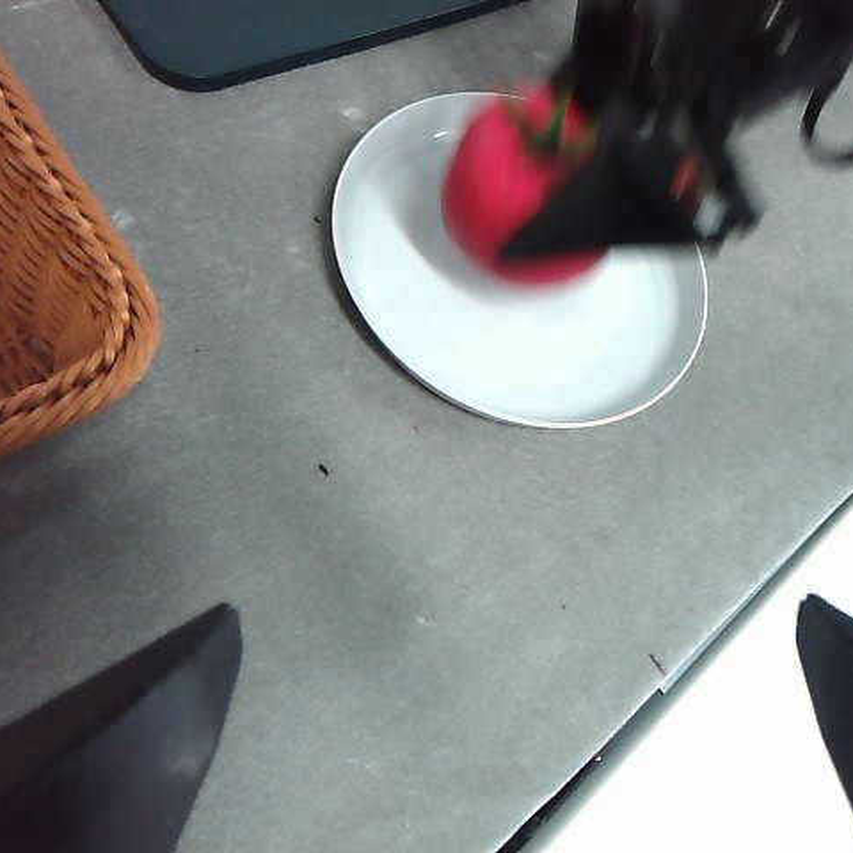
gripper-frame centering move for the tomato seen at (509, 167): 0.6 centimeters to the left, 5.5 centimeters up
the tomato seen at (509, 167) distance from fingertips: 24.1 centimeters
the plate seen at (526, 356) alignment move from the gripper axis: 0.1 centimeters to the right, 3.0 centimeters down
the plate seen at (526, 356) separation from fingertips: 26.1 centimeters
